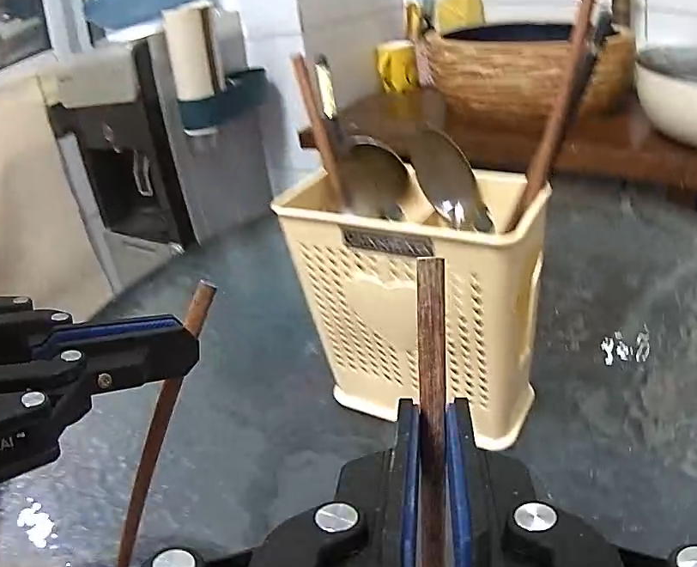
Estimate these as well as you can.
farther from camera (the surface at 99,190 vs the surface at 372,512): The surface at 99,190
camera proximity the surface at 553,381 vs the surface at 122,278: The surface at 553,381
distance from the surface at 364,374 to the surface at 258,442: 92 mm
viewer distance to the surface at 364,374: 348 mm
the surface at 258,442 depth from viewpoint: 360 mm
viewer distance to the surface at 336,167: 322 mm
